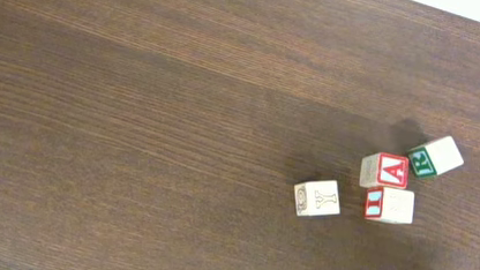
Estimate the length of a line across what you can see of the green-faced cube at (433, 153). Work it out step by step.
Actual span ≈ 3.2 cm
Edges: (429, 142), (441, 173)
Span in the image = √((441 − 429)² + (173 − 142)²) = 33 px
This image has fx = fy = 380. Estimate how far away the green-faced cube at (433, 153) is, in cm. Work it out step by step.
Distance from the camera = focal length × actual span ÷ span in the image = 380 × 3.2 ÷ 33 = 36.8 cm
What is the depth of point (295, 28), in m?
0.398
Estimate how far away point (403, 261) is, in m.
0.373
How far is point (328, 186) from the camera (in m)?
0.344
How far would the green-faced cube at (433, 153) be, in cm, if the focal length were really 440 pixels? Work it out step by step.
Distance from the camera = focal length × actual span ÷ span in the image = 440 × 3.2 ÷ 33 = 42.7 cm
